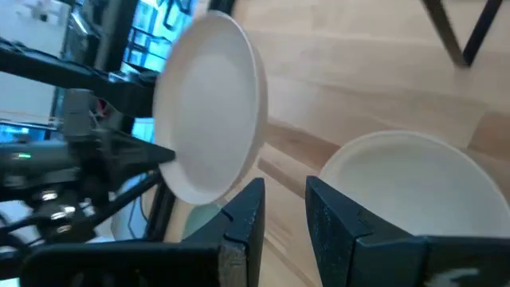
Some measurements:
**how far is the white plate near (209,108) in front of gripper along the direction its pointing
(Unit: centimeters) Roughly is fine.**
18cm.

**Is the white plate near (209,108) on the left or right of the gripper as seen in the photo?**
Left.

